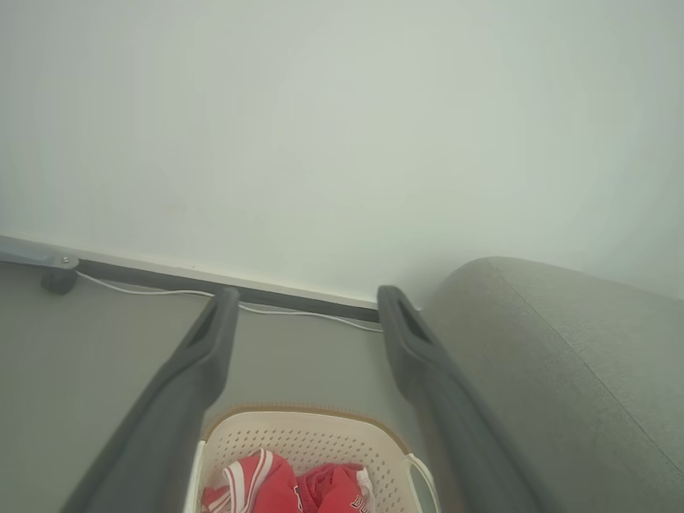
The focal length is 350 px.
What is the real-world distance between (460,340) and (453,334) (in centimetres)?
2.2

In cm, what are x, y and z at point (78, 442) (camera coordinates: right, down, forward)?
(-38.4, 27.2, 45.3)

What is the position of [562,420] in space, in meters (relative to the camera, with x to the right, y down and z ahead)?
(0.298, 0.221, 0.468)

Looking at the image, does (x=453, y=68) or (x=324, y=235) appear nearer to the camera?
(x=453, y=68)

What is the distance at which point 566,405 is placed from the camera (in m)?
0.471

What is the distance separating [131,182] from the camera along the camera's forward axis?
63.5 cm

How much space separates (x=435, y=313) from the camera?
0.757 m

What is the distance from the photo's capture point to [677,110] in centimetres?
74.9

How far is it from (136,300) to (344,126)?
22.33 inches

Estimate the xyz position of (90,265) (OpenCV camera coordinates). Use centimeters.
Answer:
(-54.0, 1.8, 69.8)

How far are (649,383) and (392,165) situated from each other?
53.2 centimetres

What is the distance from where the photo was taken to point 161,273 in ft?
2.462

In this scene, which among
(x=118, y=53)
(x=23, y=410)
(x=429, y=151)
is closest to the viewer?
(x=23, y=410)

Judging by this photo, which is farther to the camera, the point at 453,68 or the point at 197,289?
the point at 197,289

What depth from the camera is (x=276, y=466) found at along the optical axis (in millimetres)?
463

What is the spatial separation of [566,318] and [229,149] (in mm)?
643

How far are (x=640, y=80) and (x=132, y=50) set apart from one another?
93.3 centimetres

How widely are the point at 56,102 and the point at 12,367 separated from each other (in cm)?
44.6

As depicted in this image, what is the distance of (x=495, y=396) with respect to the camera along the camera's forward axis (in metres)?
0.567

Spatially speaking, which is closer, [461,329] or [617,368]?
[617,368]

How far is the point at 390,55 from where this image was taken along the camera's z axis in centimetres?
60.4

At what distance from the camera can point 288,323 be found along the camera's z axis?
33.07 inches

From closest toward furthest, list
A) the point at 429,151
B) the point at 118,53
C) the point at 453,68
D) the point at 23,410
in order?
the point at 23,410
the point at 118,53
the point at 453,68
the point at 429,151
